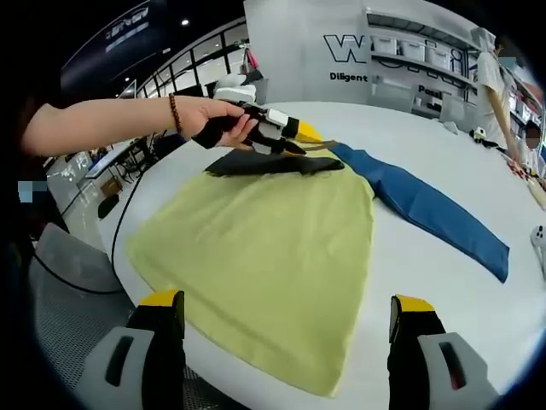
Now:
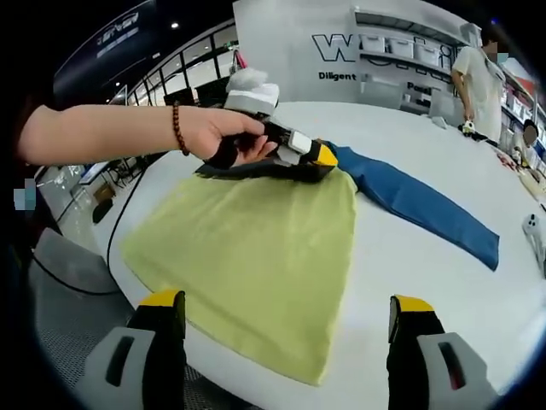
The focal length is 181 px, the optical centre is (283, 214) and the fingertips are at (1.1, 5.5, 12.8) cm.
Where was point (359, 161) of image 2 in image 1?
[376, 166]
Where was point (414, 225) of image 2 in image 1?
[430, 234]
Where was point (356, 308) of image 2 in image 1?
[372, 320]
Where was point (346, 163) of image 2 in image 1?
[363, 167]
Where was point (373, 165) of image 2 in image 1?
[389, 170]
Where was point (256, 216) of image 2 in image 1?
[267, 217]
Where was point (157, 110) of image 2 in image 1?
[157, 100]
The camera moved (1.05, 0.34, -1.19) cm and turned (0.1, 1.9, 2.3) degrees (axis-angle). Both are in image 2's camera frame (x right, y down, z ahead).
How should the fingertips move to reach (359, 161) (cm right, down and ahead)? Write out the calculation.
In image 1: (376, 166)
Lens distortion: too large to triangulate
Depth by eye: about 30.5 cm
Right of the camera: about 14.2 cm
Down from the camera: about -9.7 cm
From the fingertips = (right, down, depth) - fingertips = (14.2, -9.7, 30.5) - (1.1, 5.5, 12.8) = (13.1, -15.2, 17.7) cm
Between the fingers? no
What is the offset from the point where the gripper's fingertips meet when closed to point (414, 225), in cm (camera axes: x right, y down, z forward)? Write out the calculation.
In image 1: (430, 234)
Lens distortion: too large to triangulate
Depth by eye: about 19.7 cm
Right of the camera: about 17.6 cm
Down from the camera: about 1.5 cm
From the fingertips = (right, down, depth) - fingertips = (17.6, 1.5, 19.7) - (1.1, 5.5, 12.8) = (16.5, -4.0, 6.9) cm
Between the fingers? no
